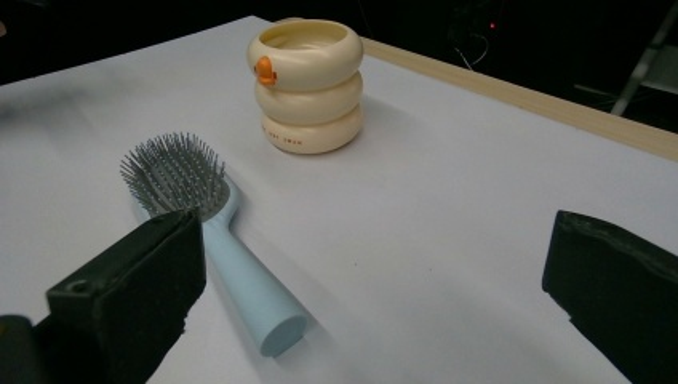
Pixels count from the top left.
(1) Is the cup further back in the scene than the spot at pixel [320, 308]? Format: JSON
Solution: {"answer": true}
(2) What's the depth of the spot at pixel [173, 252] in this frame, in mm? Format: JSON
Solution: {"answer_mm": 72}
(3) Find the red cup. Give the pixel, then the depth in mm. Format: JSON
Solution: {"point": null, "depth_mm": null}
